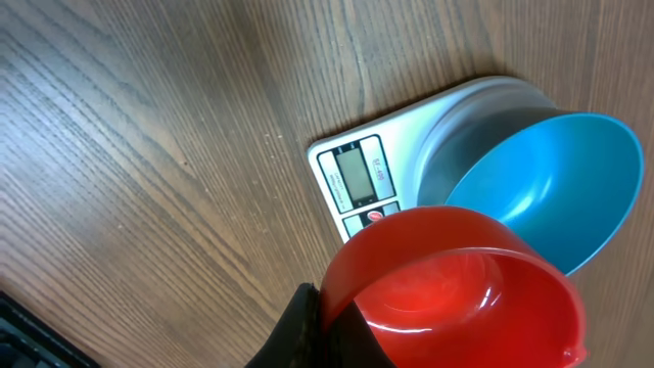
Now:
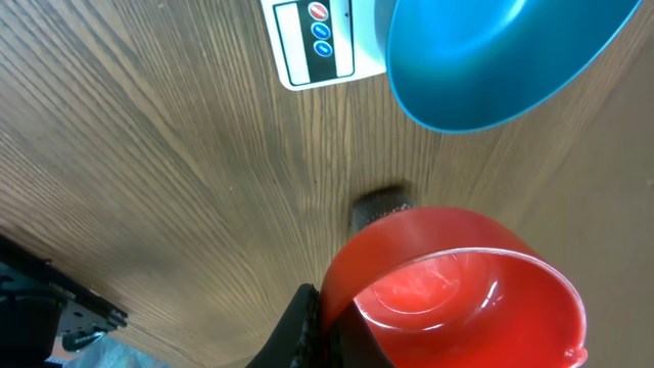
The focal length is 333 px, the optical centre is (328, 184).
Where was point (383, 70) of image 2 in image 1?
hidden
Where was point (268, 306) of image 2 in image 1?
out of view
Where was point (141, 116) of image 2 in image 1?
[249, 299]
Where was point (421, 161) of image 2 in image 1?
hidden
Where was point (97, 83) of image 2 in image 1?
[221, 283]
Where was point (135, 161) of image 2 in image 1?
[243, 331]
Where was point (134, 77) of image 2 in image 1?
[246, 275]
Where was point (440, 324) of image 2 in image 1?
moved
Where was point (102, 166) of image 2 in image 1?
[219, 337]
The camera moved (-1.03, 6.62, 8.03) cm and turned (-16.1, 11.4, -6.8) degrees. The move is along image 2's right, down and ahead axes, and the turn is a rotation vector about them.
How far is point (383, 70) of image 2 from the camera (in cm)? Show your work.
Same point in image 1: hidden, so can't triangulate
Estimated depth: about 28.7 cm
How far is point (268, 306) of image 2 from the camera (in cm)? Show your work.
Same point in image 1: out of view, so can't triangulate
Estimated depth: about 64.0 cm
